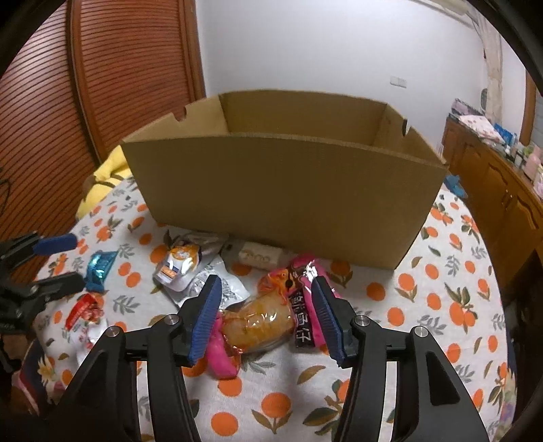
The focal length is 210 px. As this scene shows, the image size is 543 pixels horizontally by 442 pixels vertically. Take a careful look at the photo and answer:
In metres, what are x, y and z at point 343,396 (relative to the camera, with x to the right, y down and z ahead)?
(0.057, 0.126, 0.108)

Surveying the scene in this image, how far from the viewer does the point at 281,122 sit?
0.336 meters

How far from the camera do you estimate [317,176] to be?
0.138m

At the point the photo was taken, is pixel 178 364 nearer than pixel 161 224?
Yes

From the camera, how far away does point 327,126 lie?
0.315 meters

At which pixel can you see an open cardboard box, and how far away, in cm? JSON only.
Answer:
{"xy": [282, 190], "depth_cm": 15.7}

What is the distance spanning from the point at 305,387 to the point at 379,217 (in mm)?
140

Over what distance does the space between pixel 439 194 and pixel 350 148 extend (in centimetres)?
29.6

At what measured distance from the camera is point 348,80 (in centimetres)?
144.5

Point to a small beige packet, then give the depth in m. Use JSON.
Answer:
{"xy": [259, 257], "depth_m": 0.193}

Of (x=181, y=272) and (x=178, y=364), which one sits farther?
(x=181, y=272)

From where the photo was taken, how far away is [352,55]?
4.149 ft

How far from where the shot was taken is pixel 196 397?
0.112m

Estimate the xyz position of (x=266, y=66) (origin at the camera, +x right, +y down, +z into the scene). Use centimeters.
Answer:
(0.3, -150.1, 156.1)

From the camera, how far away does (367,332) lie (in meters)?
0.068

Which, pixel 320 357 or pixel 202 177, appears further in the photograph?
pixel 202 177

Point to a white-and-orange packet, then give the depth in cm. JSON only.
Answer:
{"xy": [179, 265], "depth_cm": 18.5}

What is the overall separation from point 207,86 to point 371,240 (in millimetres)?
2365

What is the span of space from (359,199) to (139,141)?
0.657ft

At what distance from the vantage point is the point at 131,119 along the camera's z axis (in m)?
0.694

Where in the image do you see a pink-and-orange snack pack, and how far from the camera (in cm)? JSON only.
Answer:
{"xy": [267, 316], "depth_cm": 13.2}

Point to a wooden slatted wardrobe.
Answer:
(128, 68)
